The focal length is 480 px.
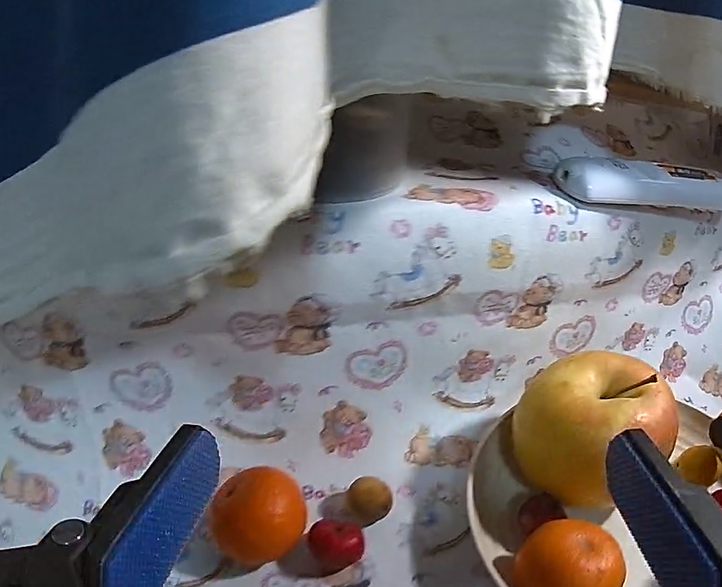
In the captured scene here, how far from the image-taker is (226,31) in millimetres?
87

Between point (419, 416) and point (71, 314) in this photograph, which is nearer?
point (71, 314)

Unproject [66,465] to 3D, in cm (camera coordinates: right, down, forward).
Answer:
(-17.8, 10.1, 23.6)

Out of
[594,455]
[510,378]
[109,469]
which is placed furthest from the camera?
[510,378]

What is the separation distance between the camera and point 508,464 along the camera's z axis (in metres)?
0.245

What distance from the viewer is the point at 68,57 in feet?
0.320

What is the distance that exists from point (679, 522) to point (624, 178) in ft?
0.746

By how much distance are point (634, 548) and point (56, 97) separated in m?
0.307

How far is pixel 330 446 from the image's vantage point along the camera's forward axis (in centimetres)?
27.0

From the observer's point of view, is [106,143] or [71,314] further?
[71,314]

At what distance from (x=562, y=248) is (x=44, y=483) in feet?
1.102

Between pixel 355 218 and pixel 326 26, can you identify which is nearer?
pixel 326 26

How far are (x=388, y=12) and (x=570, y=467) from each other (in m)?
0.210

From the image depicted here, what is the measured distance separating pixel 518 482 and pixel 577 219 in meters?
0.149

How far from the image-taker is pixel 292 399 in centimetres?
26.3

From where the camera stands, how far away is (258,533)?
0.626ft

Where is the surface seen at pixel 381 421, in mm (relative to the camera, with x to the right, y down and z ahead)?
(11, 76, 278)

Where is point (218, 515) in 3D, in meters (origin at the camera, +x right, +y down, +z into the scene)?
(-0.066, 0.100, 0.196)

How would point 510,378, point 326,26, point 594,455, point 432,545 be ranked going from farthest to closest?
point 510,378, point 432,545, point 594,455, point 326,26

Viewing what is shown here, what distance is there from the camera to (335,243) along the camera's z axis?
0.731ft

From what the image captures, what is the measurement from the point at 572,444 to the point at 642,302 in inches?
6.01

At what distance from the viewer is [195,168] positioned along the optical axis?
0.316 feet

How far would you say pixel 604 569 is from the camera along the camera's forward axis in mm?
156
